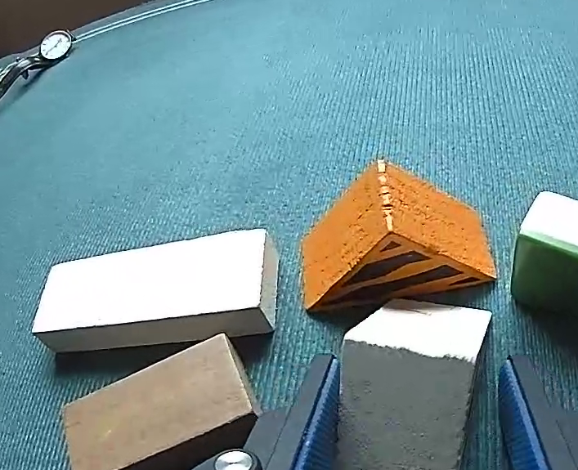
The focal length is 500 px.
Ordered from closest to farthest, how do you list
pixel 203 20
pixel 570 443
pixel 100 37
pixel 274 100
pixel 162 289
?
pixel 570 443
pixel 162 289
pixel 274 100
pixel 203 20
pixel 100 37

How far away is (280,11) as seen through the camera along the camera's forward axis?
32.4cm

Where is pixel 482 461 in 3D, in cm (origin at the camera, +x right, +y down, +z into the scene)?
(4.5, 5.7, 11.0)

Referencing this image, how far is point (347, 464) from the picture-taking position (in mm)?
114

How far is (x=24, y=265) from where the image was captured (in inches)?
8.56

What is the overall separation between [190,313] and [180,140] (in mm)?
120

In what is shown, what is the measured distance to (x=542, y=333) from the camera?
0.13 meters

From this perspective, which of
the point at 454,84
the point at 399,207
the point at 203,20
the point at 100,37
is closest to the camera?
the point at 399,207

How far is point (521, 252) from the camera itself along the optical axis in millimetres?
120

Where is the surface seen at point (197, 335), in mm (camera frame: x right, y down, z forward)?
(-29, 31, 154)

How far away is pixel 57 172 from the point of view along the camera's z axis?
26.4 centimetres

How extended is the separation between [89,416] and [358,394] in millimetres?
82

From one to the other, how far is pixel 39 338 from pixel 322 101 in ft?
0.53

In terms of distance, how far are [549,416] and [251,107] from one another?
20.1 cm

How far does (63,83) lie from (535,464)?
0.40 metres

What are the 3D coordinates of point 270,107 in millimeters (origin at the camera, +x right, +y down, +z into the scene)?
(-11, -61, 239)

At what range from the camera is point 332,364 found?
0.382ft

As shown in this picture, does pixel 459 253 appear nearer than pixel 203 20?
Yes

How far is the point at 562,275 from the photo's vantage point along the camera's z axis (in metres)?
0.12

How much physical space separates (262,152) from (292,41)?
0.10m

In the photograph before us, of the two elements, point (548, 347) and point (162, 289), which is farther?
point (162, 289)

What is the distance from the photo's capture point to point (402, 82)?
225mm

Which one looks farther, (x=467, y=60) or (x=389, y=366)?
(x=467, y=60)
